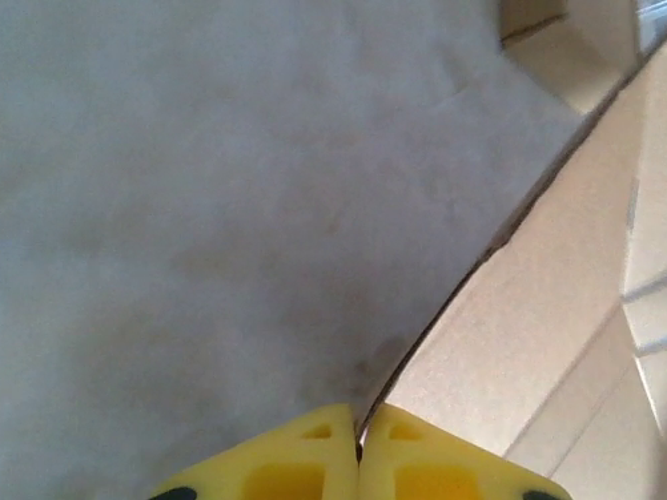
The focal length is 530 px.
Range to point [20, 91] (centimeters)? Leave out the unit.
17
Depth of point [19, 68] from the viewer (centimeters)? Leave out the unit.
17
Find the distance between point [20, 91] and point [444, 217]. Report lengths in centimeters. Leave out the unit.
22
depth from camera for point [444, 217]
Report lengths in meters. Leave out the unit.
0.31
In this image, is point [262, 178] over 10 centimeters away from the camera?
Yes.
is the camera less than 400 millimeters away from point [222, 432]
Yes.
